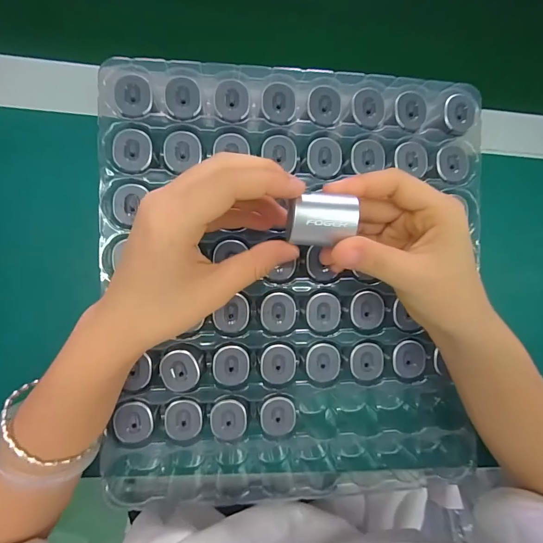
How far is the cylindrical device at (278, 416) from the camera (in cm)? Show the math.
Edge pixels: (278, 396), (278, 437)
True span ~ 3.2 cm
Span in the image = 437 - 396 = 41 px
Focal length ~ 350 px
Depth = focal length * true span / span in the image = 350 * 3.2 / 41 = 27.3 cm
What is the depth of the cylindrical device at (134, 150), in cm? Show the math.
Edge pixels: (132, 128), (132, 173)
True span ~ 3.2 cm
Span in the image = 173 - 128 = 45 px
Depth = focal length * true span / span in the image = 350 * 3.2 / 45 = 24.9 cm
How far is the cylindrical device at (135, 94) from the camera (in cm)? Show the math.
Edge pixels: (133, 74), (133, 118)
True span ~ 3.1 cm
Span in the image = 118 - 74 = 44 px
Depth = focal length * true span / span in the image = 350 * 3.1 / 44 = 24.7 cm
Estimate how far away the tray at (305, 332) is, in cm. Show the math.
Edge pixels: (288, 67), (291, 500)
True span ~ 35.6 cm
Span in the image = sqrt((291 - 288)**2 + (500 - 67)**2) = 433 px
Depth = focal length * true span / span in the image = 350 * 35.6 / 433 = 28.8 cm
